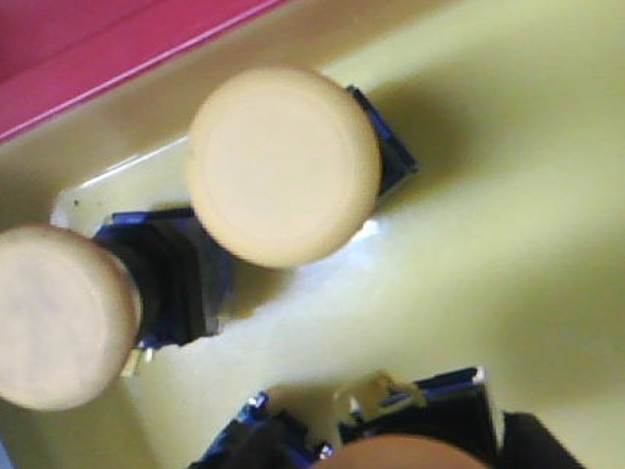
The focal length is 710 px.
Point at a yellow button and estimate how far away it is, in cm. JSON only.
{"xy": [284, 170], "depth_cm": 13.7}
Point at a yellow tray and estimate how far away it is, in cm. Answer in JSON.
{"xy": [621, 232], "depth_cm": 20.9}
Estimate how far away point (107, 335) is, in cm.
14.6
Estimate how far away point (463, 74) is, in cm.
20.7
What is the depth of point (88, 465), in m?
0.21
